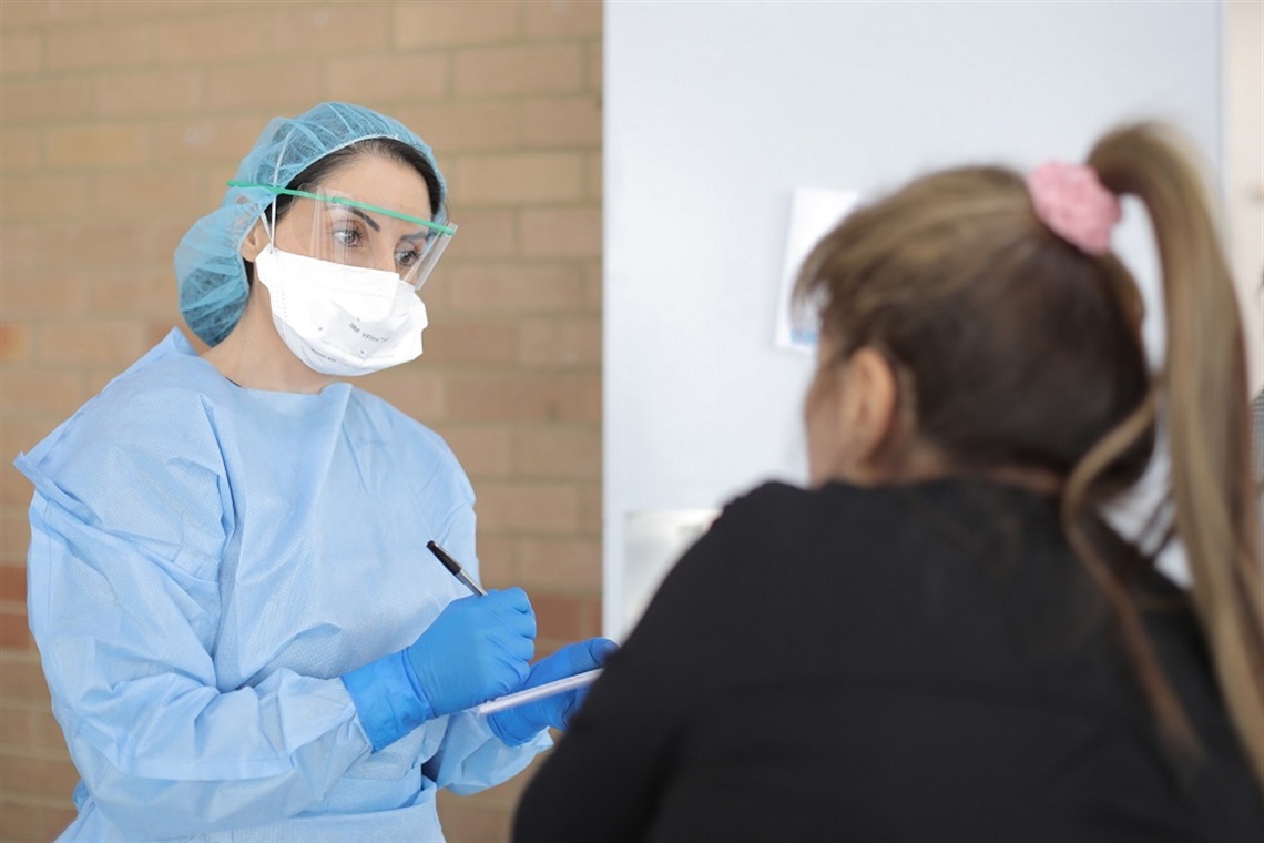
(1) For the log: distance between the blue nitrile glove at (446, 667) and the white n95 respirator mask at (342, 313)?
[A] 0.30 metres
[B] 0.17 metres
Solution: A
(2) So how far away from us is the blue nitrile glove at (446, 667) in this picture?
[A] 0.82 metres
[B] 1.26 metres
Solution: B
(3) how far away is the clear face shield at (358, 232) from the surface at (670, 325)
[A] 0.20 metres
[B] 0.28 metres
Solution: B
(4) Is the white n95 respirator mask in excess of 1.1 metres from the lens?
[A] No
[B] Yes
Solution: B
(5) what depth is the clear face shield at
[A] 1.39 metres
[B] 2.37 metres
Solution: A
